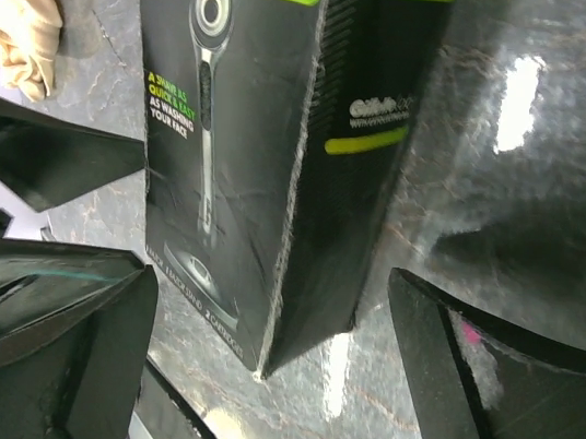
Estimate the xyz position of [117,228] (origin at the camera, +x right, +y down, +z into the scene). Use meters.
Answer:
(-0.173, 0.009, 0.414)

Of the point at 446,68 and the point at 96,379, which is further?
the point at 446,68

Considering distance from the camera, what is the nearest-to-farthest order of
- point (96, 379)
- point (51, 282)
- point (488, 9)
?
point (96, 379) < point (488, 9) < point (51, 282)

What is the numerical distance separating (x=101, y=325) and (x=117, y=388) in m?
0.02

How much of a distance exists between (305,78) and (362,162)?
0.03 m

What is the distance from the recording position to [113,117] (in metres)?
0.35

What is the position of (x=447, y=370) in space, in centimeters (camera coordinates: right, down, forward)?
(3.6, 3.6, 10.1)

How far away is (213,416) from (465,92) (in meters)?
0.33

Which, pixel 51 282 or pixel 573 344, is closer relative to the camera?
pixel 573 344

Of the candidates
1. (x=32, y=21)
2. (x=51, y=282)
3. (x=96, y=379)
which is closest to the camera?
(x=96, y=379)

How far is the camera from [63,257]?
14.5 cm

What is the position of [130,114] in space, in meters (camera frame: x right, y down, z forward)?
(-0.123, -0.080, 0.319)

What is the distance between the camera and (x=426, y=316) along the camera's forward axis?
0.12 m

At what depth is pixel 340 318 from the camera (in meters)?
0.18

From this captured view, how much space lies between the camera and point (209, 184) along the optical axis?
0.519 feet

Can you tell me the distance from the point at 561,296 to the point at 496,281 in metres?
0.02

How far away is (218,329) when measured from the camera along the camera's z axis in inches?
7.13

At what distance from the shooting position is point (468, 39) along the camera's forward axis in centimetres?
12.6

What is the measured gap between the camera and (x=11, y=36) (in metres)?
0.42

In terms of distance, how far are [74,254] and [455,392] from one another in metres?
0.13

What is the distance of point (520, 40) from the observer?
0.381ft

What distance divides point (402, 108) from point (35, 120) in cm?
16.7

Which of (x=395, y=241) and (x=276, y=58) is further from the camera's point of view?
(x=395, y=241)
